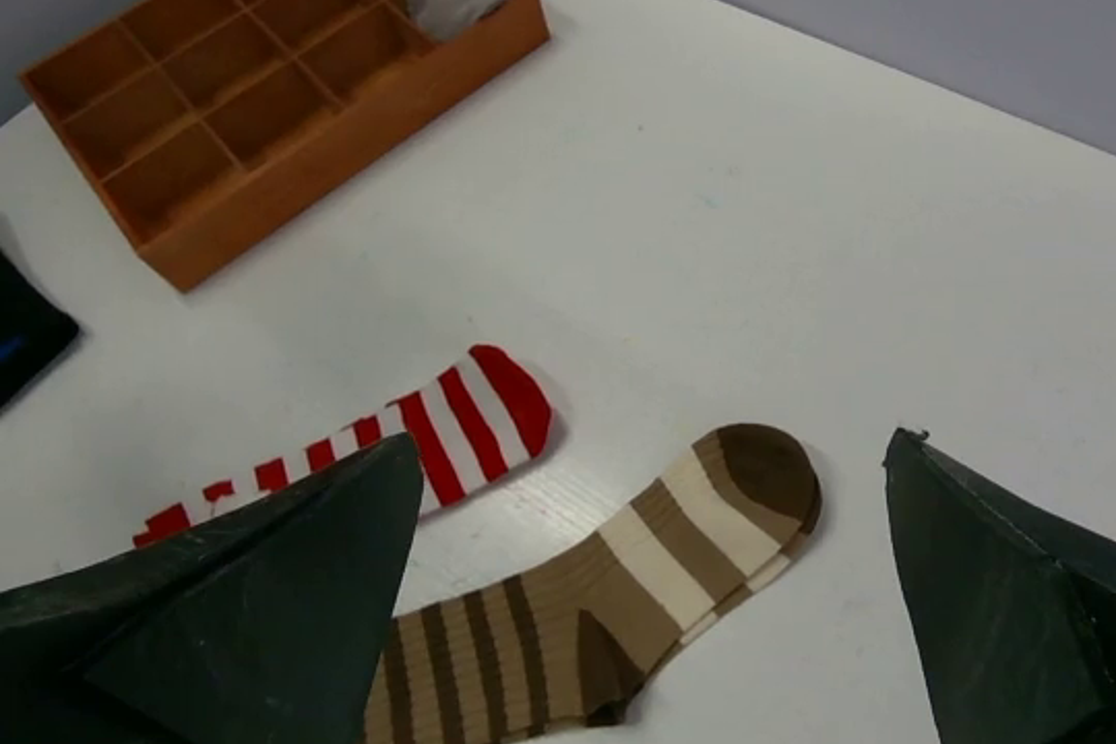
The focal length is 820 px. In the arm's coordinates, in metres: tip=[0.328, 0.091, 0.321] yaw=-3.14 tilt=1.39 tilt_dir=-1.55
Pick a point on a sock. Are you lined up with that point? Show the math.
Sock: pixel (530, 656)
Where the gripper would land if lowered vertically: (739, 684)
Error right in the picture ≈ -0.111 m
Error up in the picture ≈ 0.013 m
Picture right, in the arm's axes = (cos(yaw), sin(yaw)) = (cos(-3.14), sin(-3.14)) = (-1.000, -0.002)
Picture up, in the arm's axes = (-sin(yaw), cos(yaw)) = (0.002, -1.000)
Move = error right × picture right + error up × picture up = -0.111 × (-1.000, -0.002) + 0.013 × (0.002, -1.000) = (0.111, -0.013) m
New position = tip + move = (0.328, 0.091) + (0.111, -0.013) = (0.439, 0.078) m
Length of the move = √(0.111² + (-0.013)²) = 0.112 m
Lined up (within 0.02 m)? 0.112 ≥ 0.02, so no
